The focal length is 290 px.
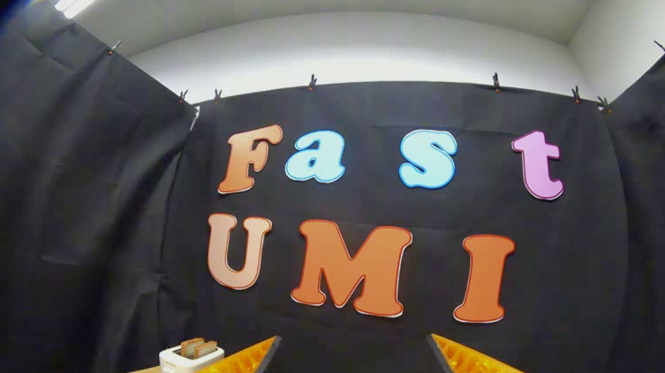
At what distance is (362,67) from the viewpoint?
1.285m

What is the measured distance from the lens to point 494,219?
0.743m

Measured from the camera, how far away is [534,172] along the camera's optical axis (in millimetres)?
769

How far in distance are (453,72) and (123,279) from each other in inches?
67.60

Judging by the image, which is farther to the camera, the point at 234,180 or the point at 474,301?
the point at 234,180

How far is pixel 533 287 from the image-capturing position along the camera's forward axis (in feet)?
2.037

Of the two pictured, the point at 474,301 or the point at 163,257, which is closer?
the point at 474,301

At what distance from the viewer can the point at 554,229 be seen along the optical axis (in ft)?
2.198

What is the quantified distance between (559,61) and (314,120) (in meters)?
1.439

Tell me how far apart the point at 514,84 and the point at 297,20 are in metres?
1.449

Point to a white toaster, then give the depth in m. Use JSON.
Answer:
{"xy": [181, 365], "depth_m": 0.494}

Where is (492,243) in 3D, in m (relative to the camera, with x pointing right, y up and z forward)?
(0.450, -0.176, 0.712)

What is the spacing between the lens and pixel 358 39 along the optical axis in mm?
1420

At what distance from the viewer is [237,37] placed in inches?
69.86

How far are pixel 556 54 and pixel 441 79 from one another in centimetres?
90.0

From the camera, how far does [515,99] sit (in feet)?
2.957

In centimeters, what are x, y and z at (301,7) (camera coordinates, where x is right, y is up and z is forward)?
(-24.2, 143.3, 162.0)

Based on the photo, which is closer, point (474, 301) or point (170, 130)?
point (474, 301)
